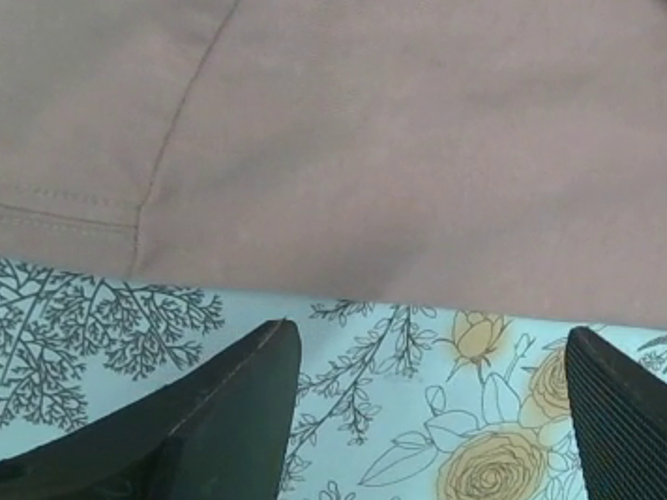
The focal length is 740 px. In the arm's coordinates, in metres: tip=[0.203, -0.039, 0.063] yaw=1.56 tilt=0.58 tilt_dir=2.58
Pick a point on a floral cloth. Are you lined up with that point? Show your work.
Floral cloth: pixel (433, 497)
Where the gripper would land: (365, 245)
Gap right in the picture ≈ 0.020 m
Gap up in the picture ≈ -0.091 m
Picture right, in the arm's axes = (cos(yaw), sin(yaw)) = (cos(1.56), sin(1.56)) = (0.011, 1.000)
Picture up, in the arm's axes = (-sin(yaw), cos(yaw)) = (-1.000, 0.011)
Move = gap right × picture right + gap up × picture up = 0.020 × (0.011, 1.000) + (-0.091) × (-1.000, 0.011) = (0.091, 0.019) m
Target = tip + move = (0.203, -0.039) + (0.091, 0.019) = (0.294, -0.020) m
Length of the move = √(0.091² + 0.019²) = 0.093 m
Lined up (within 0.02 m)? 0.093 ≥ 0.02, so no
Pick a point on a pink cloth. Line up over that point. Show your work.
Pink cloth: pixel (467, 51)
Where the gripper would land: (365, 245)
Gap right in the picture ≈ 0.027 m
Gap up in the picture ≈ 0.049 m
Picture right, in the arm's axes = (cos(yaw), sin(yaw)) = (cos(1.56), sin(1.56)) = (0.011, 1.000)
Picture up, in the arm's axes = (-sin(yaw), cos(yaw)) = (-1.000, 0.011)
Move = gap right × picture right + gap up × picture up = 0.027 × (0.011, 1.000) + 0.049 × (-1.000, 0.011) = (-0.049, 0.028) m
Target = tip + move = (0.203, -0.039) + (-0.049, 0.028) = (0.154, -0.011) m
Length of the move = √((-0.049)² + 0.028²) = 0.056 m
Already lined up (within 0.02 m)? 0.056 ≥ 0.02, so no
